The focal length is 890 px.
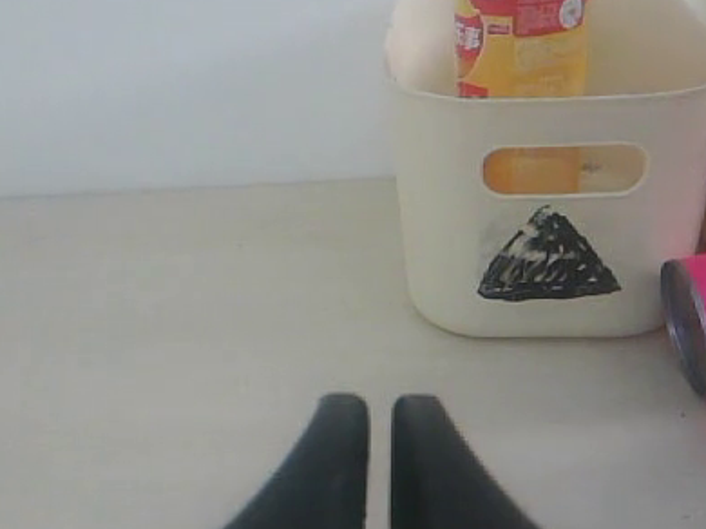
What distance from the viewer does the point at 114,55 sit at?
0.645 metres

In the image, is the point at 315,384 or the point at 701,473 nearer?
the point at 701,473

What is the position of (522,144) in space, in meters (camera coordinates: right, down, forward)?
(0.080, -0.057, 0.415)

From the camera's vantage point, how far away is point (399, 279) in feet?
1.826

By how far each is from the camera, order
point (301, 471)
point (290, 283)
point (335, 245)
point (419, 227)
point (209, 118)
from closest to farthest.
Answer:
point (301, 471) → point (419, 227) → point (290, 283) → point (335, 245) → point (209, 118)

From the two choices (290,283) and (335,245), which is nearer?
(290,283)

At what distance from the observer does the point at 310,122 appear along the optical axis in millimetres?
673

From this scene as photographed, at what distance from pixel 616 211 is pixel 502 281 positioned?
0.068m

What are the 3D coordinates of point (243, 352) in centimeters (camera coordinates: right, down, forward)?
(-6.0, 4.9, 49.7)

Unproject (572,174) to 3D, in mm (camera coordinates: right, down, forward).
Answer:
(108, -44, 434)

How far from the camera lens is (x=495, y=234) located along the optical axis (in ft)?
1.460

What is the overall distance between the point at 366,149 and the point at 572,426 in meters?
0.325

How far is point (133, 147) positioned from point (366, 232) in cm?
19.9

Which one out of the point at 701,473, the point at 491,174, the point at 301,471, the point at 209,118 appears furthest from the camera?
the point at 209,118

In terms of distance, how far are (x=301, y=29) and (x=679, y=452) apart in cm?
39.0

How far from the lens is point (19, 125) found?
0.673 metres

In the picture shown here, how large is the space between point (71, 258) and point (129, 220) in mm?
62

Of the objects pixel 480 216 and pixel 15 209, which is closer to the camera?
pixel 480 216

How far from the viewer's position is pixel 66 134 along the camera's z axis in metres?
0.677

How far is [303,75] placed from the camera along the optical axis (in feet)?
2.144

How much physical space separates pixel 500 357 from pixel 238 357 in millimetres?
143

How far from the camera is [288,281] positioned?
22.18 inches

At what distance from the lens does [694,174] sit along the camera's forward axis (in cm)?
43.3
